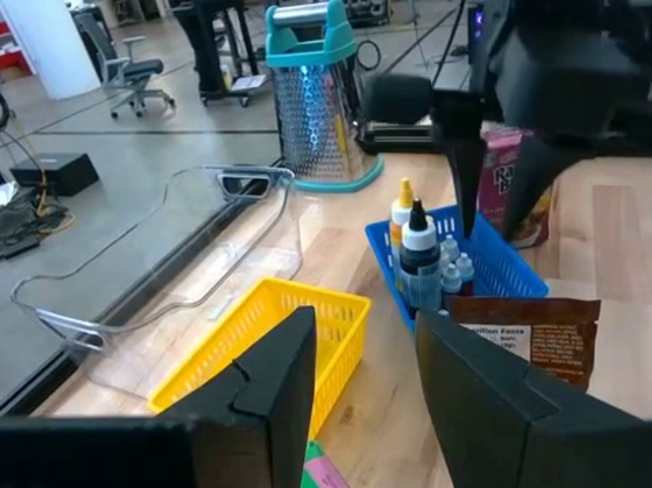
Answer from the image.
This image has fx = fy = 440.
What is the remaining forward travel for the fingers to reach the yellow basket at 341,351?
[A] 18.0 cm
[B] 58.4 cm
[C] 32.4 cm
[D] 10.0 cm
[A]
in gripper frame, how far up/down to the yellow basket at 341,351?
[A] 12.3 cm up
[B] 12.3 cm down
[B]
